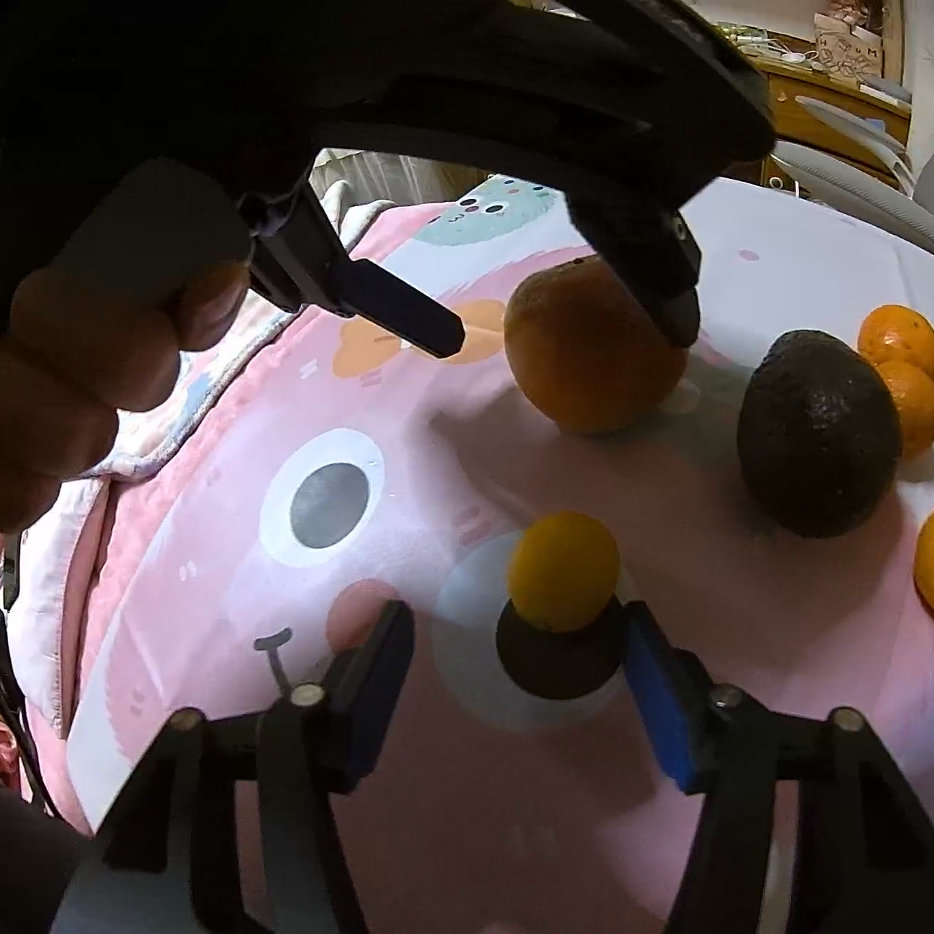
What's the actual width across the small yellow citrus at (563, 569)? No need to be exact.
3 cm.
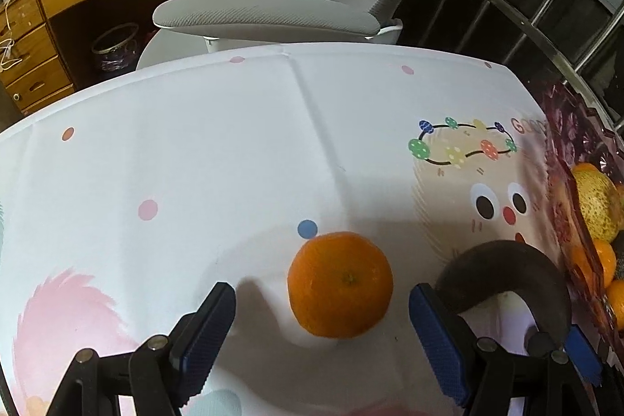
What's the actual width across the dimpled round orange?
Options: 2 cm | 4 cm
4 cm
